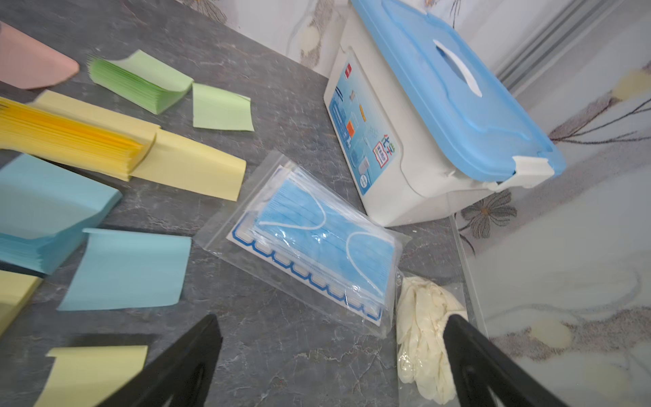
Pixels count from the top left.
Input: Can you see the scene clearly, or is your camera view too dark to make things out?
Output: The view is lit well enough to make things out clearly, though it is a little soft.
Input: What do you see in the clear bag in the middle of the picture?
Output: A blue face mask
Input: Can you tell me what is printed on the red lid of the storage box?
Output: The lid is blue, not red.
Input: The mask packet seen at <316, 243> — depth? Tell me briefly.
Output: 299 millimetres or so.
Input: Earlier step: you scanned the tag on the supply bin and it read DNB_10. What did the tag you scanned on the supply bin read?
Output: The tag on the supply bin read DNB_10.
